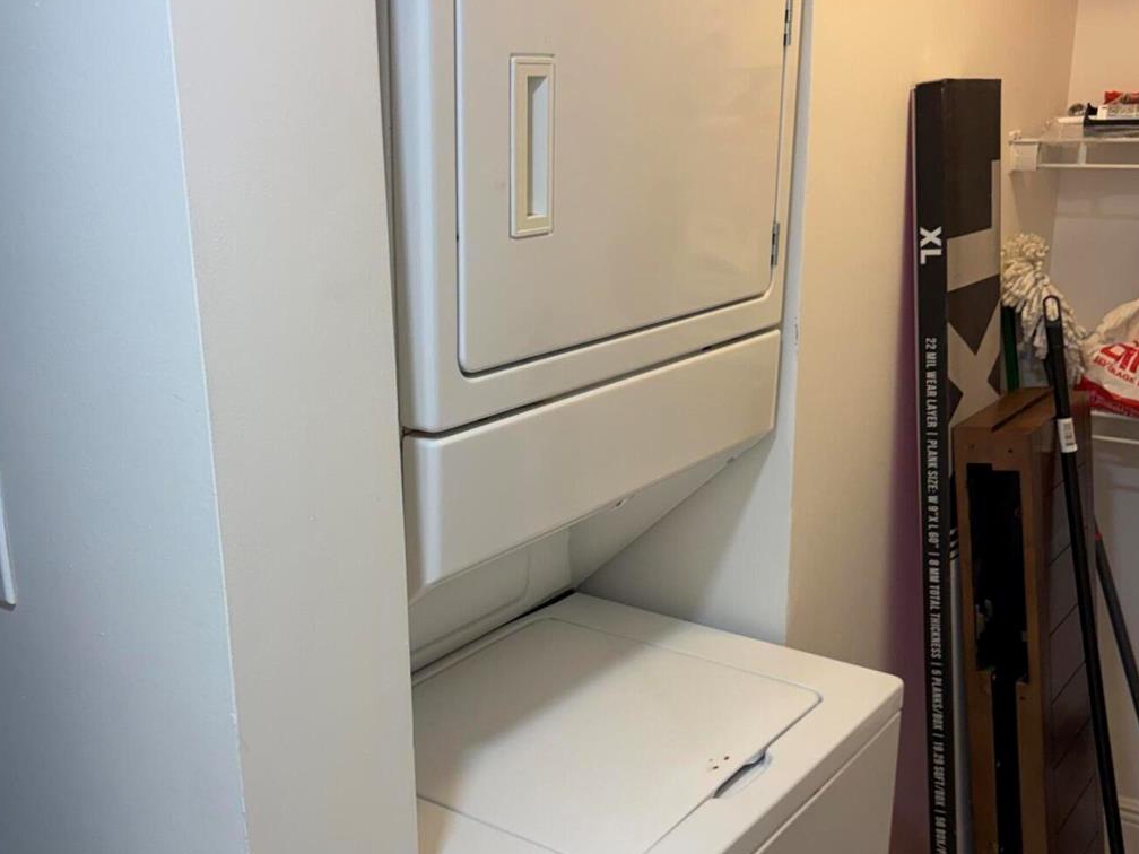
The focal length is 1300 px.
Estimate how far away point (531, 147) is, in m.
1.056
